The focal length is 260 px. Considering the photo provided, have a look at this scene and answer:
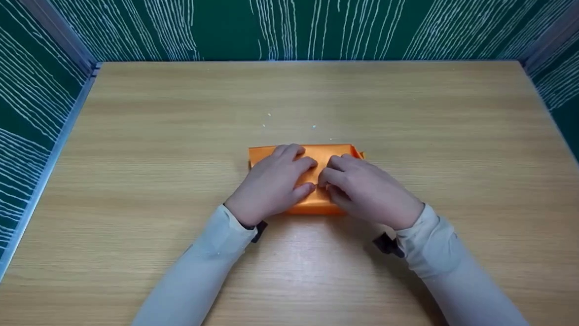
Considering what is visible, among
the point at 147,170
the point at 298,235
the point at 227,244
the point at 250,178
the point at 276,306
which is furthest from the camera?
the point at 147,170

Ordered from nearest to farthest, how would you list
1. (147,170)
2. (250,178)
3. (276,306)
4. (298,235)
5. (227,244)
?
(227,244) < (250,178) < (276,306) < (298,235) < (147,170)

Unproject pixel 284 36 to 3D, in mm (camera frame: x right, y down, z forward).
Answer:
(-13, -321, 660)

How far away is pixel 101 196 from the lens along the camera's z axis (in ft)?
1.659

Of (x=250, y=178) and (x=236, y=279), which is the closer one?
(x=250, y=178)

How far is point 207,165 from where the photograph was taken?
0.545 m

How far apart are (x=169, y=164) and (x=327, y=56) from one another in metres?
0.506

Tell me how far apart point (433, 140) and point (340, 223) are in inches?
10.95

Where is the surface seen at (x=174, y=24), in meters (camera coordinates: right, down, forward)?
(-0.285, -0.340, 0.624)

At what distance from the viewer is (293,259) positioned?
46.4 centimetres

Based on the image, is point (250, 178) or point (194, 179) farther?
point (194, 179)

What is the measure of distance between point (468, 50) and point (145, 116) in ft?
2.771

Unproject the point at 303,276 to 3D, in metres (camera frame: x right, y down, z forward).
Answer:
(0.024, 0.195, 0.452)

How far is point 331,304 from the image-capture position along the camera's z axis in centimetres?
43.3

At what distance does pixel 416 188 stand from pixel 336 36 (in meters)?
0.454

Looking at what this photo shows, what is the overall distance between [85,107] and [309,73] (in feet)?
1.858

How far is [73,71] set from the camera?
67.8 cm

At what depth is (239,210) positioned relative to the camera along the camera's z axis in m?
0.354

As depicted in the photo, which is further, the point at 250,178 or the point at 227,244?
the point at 250,178

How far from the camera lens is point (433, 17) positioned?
2.058ft

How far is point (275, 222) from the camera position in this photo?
1.624 feet

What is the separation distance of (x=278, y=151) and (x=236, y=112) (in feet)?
0.762

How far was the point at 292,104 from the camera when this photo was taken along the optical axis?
62.1 cm
